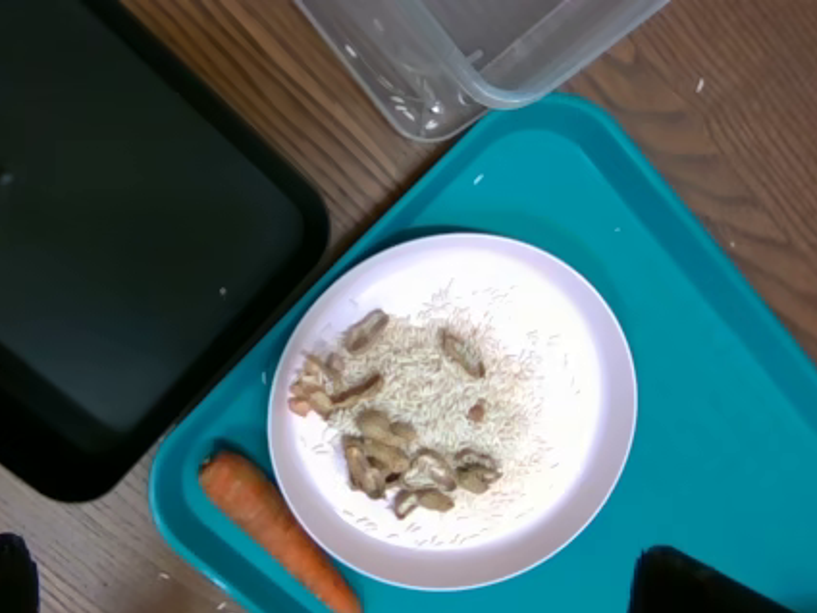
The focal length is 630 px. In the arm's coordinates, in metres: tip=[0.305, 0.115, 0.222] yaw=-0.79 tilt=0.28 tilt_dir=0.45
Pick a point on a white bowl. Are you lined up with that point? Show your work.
White bowl: at (473, 266)
Spot straight below the gripper: (292, 332)
Offset right in the image ≈ 0.089 m
Offset up in the image ≈ 0.033 m
Image right, in the arm's axes = (cos(yaw), sin(yaw)) = (cos(-0.79), sin(-0.79)) = (0.704, -0.710)
Image up, in the arm's axes = (-sin(yaw), cos(yaw)) = (0.710, 0.704)
Move = offset right · image right + offset up · image up = 0.089 · (0.704, -0.710) + 0.033 · (0.710, 0.704) = (0.086, -0.040) m
New position = tip + move = (0.305, 0.115) + (0.086, -0.040) = (0.391, 0.075) m
Length of the move = √(0.086² + (-0.040)²) = 0.095 m
Lined up (within 0.02 m)? 0.095 ≥ 0.02, so no
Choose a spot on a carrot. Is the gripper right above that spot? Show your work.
Carrot: at (237, 484)
Spot straight below the gripper: (292, 332)
Offset right in the image ≈ -0.027 m
Offset up in the image ≈ -0.071 m
Image right, in the arm's axes = (cos(yaw), sin(yaw)) = (cos(-0.79), sin(-0.79)) = (0.704, -0.710)
Image up, in the arm's axes = (-sin(yaw), cos(yaw)) = (0.710, 0.704)
Move = offset right · image right + offset up · image up = -0.027 · (0.704, -0.710) + (-0.071) · (0.710, 0.704) = (-0.069, -0.031) m
New position = tip + move = (0.305, 0.115) + (-0.069, -0.031) = (0.236, 0.084) m
Length of the move = √((-0.069)² + (-0.031)²) = 0.076 m
Lined up (within 0.02 m)? 0.076 ≥ 0.02, so no
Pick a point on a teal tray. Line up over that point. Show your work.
Teal tray: at (764, 484)
Spot straight below the gripper: (292, 332)
Offset right in the image ≈ 0.270 m
Offset up in the image ≈ -0.090 m
Image right, in the arm's axes = (cos(yaw), sin(yaw)) = (cos(-0.79), sin(-0.79)) = (0.704, -0.710)
Image up, in the arm's axes = (-sin(yaw), cos(yaw)) = (0.710, 0.704)
Move = offset right · image right + offset up · image up = 0.270 · (0.704, -0.710) + (-0.090) · (0.710, 0.704) = (0.126, -0.255) m
New position = tip + move = (0.305, 0.115) + (0.126, -0.255) = (0.431, -0.140) m
Length of the move = √(0.126² + (-0.255)²) = 0.284 m
Lined up before moving (within 0.02 m)? 0.284 ≥ 0.02, so no
